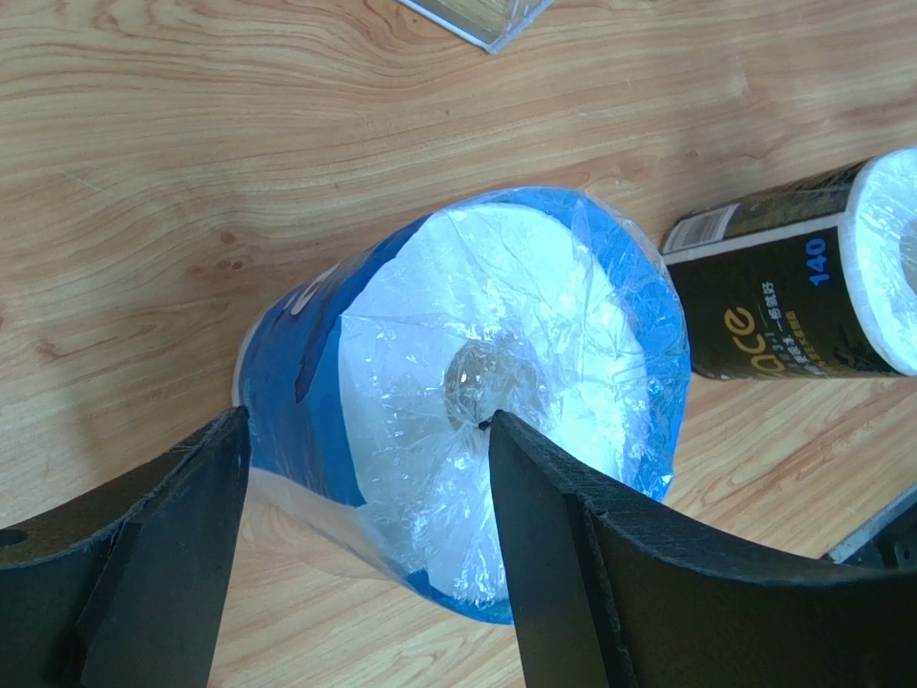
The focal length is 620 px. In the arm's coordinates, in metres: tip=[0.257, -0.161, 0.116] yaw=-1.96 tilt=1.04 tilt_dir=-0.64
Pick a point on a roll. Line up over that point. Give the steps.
Roll: at (823, 268)
Spot straight below the gripper: (368, 428)
Offset right in the picture ≈ 0.214 m
Offset up in the picture ≈ 0.067 m
Picture right, in the arm's axes = (cos(yaw), sin(yaw)) = (cos(-1.96), sin(-1.96)) = (-0.379, -0.925)
Picture up, in the arm's axes = (-sin(yaw), cos(yaw)) = (0.925, -0.379)
Move = offset right · picture right + offset up · picture up = 0.214 · (-0.379, -0.925) + 0.067 · (0.925, -0.379) = (-0.019, -0.223) m
Goal = tip + move = (0.257, -0.161) + (-0.019, -0.223) = (0.238, -0.384) m
Length of the move = √((-0.019)² + (-0.223)²) = 0.224 m
Lined up to begin with (within 0.02 m)? 0.224 ≥ 0.02, so no
